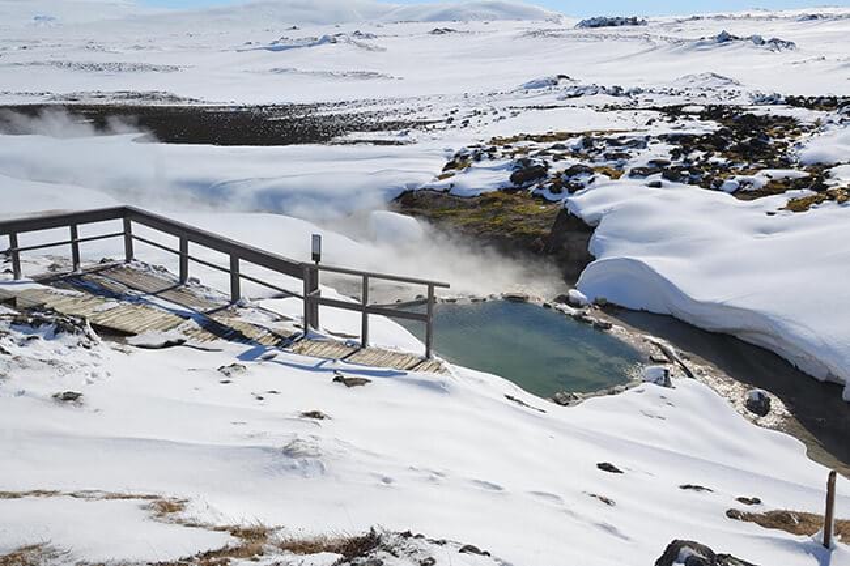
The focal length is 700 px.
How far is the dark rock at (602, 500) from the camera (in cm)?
651.2
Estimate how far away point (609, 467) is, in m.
7.406
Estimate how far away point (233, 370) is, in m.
7.906
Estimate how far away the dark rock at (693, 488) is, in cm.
747.9
